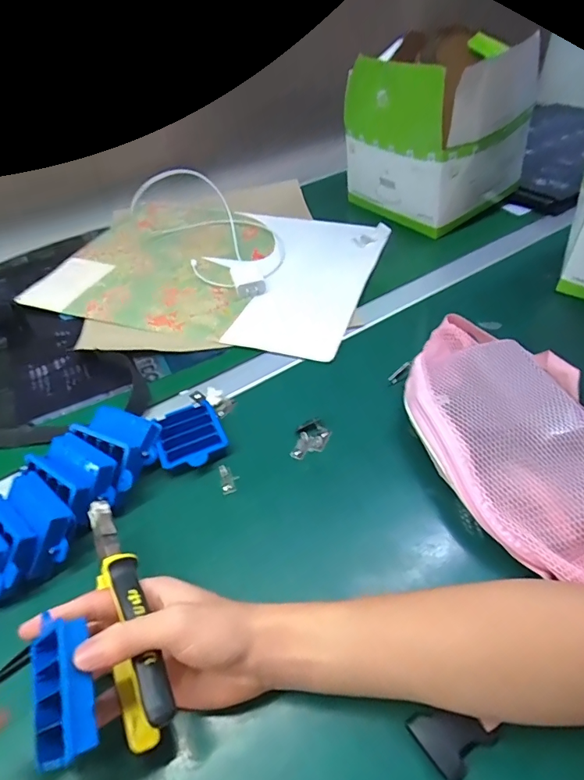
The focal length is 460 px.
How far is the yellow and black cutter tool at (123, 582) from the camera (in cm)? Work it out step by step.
Opposite edges: (103, 501), (155, 749)
Actual size across the view ≈ 16.8 cm
Size in pixels = √((155 − 103)² + (749 − 501)²) = 253 px
Depth = focal length × actual size ÷ size in pixels = 460 × 16.8 ÷ 253 = 30.5 cm
